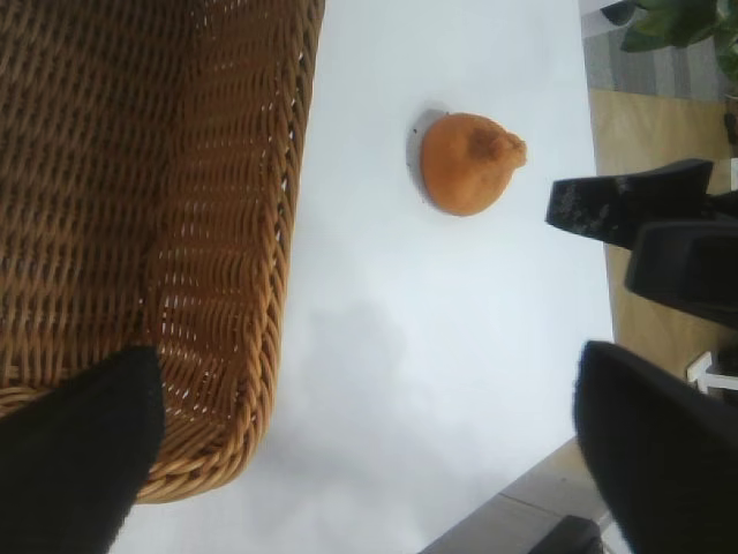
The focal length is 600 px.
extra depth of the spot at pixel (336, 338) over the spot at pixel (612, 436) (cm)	30.0
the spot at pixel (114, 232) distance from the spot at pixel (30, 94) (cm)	6.9
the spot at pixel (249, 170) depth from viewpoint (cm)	27.3
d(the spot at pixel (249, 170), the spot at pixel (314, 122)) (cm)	13.6
